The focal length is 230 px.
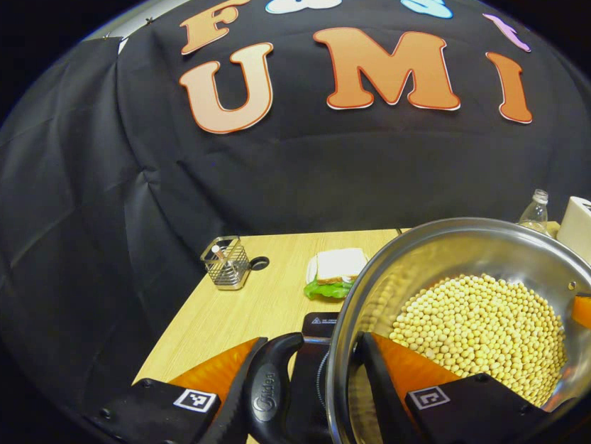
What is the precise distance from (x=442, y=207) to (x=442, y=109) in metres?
0.32

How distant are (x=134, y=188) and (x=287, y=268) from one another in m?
0.58

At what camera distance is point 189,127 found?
0.57 metres

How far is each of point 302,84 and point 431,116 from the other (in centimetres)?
32.6

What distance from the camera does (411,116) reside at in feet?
1.45

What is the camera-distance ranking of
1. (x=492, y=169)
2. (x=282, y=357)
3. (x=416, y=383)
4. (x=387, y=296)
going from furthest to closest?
(x=492, y=169)
(x=387, y=296)
(x=282, y=357)
(x=416, y=383)

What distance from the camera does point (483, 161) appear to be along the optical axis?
0.44 metres

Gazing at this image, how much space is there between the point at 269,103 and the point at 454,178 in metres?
0.54

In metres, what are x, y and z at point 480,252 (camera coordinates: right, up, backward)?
(0.181, -0.030, -0.166)

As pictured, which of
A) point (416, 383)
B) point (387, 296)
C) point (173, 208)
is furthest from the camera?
point (173, 208)

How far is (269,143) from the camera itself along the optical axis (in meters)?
0.56

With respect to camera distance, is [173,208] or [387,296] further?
[173,208]

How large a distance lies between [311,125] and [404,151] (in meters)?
0.24

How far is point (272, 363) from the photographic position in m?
0.09

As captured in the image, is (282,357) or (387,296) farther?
(387,296)

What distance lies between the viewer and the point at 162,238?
70.3 cm

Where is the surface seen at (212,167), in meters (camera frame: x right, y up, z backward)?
(-0.250, 0.189, -0.636)

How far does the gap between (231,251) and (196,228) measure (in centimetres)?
37.6

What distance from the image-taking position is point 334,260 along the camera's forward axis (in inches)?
18.25

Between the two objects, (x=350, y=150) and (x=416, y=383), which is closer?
(x=416, y=383)

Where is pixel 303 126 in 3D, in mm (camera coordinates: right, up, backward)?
(17, 270, -521)

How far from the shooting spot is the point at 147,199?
657 millimetres

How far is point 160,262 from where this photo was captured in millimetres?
680
